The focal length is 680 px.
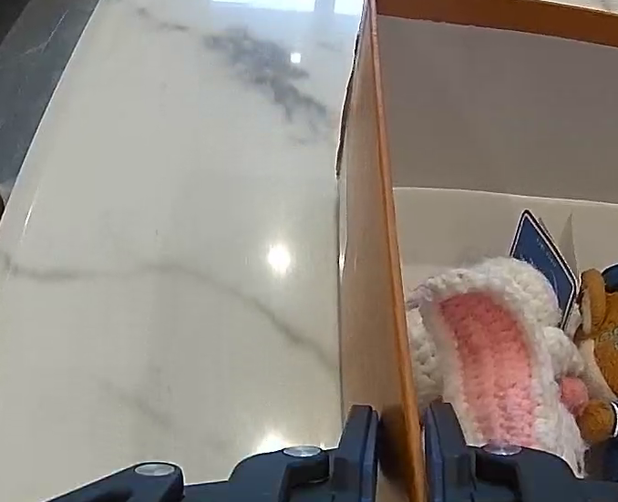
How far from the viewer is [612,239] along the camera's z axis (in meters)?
0.315

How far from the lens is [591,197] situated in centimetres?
32.7

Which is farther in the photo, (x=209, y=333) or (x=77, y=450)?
(x=209, y=333)

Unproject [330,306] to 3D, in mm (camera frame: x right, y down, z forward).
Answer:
(9, 24, 298)

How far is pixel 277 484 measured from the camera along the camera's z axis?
3.71 inches

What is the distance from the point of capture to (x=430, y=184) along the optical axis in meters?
0.327

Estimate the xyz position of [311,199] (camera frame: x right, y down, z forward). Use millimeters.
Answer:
(1, -26, 340)

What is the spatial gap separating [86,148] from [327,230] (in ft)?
0.465

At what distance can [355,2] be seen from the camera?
476 millimetres

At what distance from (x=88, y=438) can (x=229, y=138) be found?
0.181 meters

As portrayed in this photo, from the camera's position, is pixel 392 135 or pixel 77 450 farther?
pixel 392 135

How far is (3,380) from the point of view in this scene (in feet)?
0.867

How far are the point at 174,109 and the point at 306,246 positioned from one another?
125 millimetres

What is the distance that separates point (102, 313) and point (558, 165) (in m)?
0.226

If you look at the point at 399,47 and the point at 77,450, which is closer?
the point at 77,450

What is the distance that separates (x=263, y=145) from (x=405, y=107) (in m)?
0.094

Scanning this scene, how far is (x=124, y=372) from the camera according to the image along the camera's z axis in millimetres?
272

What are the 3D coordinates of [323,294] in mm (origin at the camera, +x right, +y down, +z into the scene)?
(6, 19, 301)

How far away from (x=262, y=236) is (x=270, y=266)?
0.062 feet

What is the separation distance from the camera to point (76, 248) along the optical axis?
31.1 cm

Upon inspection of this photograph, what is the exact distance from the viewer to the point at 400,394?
13.6 cm
